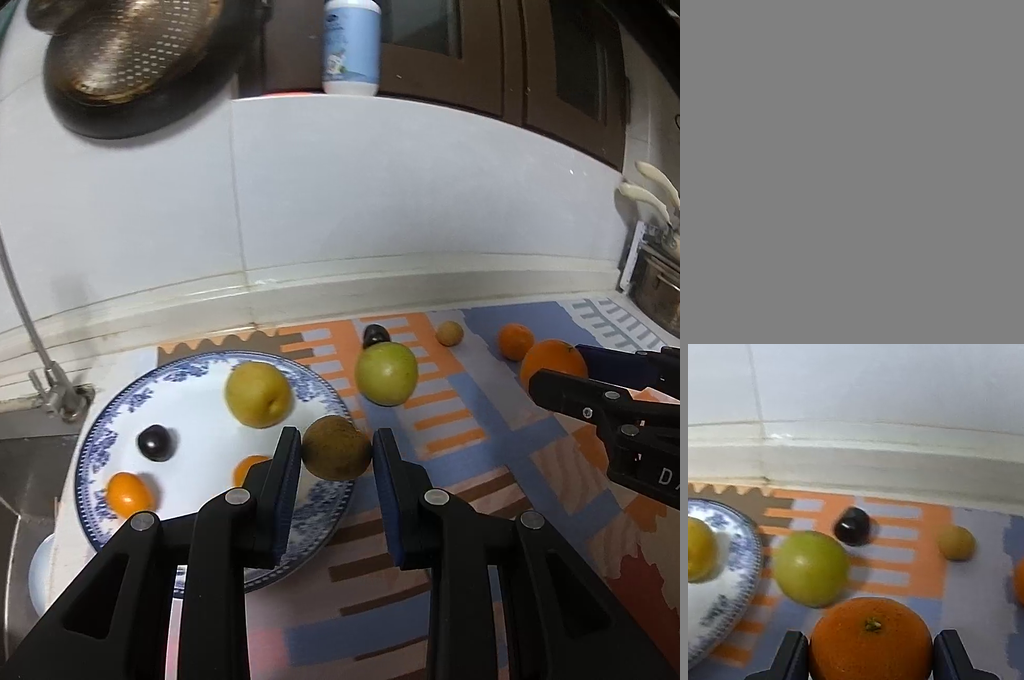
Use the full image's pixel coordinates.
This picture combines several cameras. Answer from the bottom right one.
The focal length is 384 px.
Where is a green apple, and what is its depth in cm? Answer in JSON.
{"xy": [813, 569], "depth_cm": 22.8}
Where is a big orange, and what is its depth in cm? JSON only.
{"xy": [870, 656], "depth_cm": 10.5}
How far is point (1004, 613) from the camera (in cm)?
23.8
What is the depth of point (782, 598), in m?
0.258
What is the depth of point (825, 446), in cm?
34.8
